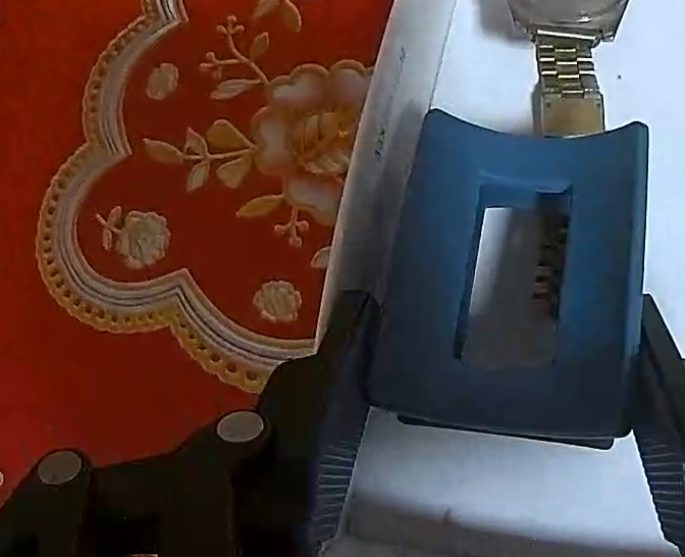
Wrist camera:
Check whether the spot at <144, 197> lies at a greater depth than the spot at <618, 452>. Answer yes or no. yes
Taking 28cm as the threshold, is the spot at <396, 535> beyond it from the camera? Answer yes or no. no
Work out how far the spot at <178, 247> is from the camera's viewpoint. 16.8cm
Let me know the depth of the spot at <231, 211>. 16.6cm
